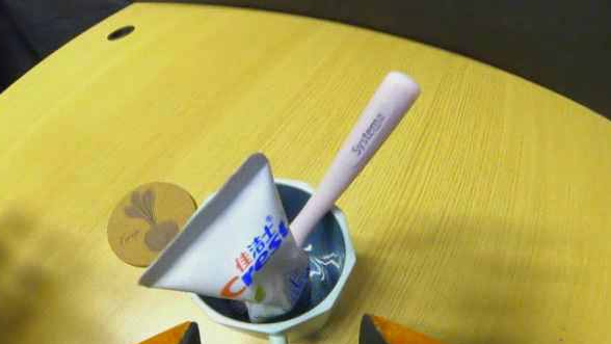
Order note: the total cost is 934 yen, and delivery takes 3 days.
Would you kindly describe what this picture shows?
A cup holding a Crest toothpaste tube and a pale pink-handled item marked Systema stands on a light wooden table beside a round brown coaster.
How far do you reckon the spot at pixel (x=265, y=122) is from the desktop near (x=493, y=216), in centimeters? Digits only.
23.6
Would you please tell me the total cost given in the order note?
The total cost is 934 yen.
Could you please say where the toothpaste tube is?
In the cup
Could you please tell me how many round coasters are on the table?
One coaster
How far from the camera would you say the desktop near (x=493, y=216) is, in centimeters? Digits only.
24.8
